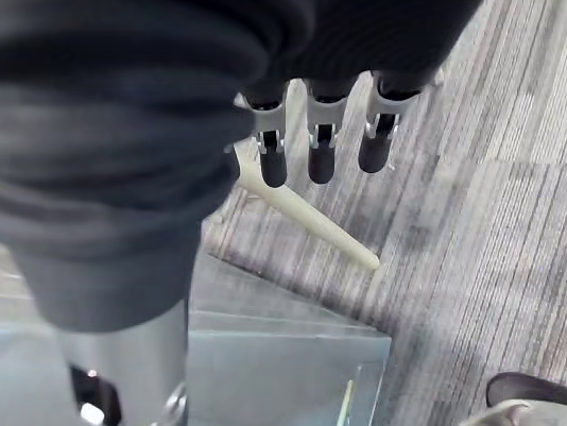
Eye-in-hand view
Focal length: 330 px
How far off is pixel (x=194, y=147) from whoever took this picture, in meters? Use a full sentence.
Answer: In this image, the depth of pixel (x=194, y=147) is roughly 0.054 meters.
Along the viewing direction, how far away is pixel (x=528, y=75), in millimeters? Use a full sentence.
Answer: The estimated depth of pixel (x=528, y=75) from the camera is 569 millimeters.
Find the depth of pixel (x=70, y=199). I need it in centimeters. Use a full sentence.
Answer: The distance between the lens and pixel (x=70, y=199) is 4.8 centimeters.
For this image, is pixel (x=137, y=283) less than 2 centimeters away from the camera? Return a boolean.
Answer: False
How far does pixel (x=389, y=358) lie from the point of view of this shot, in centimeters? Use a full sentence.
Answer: Seen from the camera, pixel (x=389, y=358) lies at a depth of 52.8 centimeters.
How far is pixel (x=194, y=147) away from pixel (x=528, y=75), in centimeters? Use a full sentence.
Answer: Pixel (x=528, y=75) lies at a distance from pixel (x=194, y=147) of about 68.6 centimeters.
